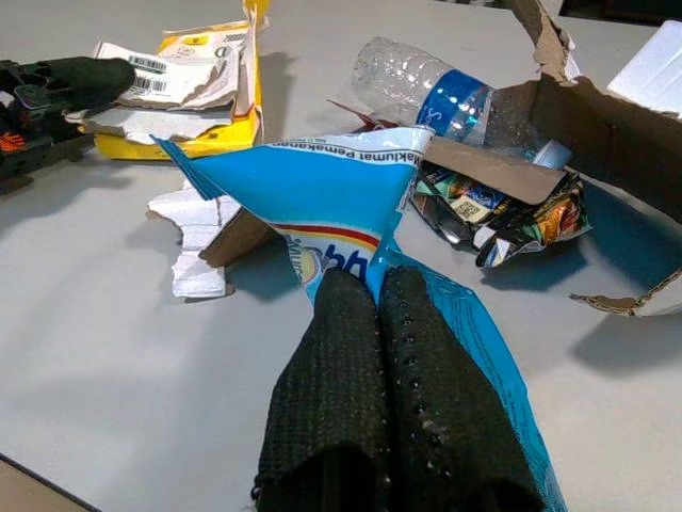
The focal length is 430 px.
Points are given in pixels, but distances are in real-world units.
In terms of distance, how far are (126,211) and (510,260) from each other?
9.00 inches

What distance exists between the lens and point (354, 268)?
104 mm

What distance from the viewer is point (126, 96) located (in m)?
0.282

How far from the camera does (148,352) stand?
0.192 metres

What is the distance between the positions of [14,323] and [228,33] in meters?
0.293

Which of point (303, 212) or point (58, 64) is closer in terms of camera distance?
point (303, 212)

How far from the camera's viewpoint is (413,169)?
0.100m

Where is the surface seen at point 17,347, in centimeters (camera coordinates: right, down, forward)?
(-14.7, 4.5, 19.4)

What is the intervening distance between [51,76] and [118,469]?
0.692ft

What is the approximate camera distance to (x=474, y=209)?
0.228 m

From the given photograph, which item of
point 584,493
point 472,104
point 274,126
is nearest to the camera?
point 584,493

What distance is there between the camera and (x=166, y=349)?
0.633 ft

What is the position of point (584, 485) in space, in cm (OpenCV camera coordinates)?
(9.0, 8.7, 15.5)

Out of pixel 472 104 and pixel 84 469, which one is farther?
pixel 472 104

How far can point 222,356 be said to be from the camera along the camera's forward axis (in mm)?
190

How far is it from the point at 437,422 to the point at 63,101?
274 millimetres

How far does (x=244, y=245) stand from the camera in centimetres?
20.6

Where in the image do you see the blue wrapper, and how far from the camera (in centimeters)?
[331, 196], 10.1 centimeters
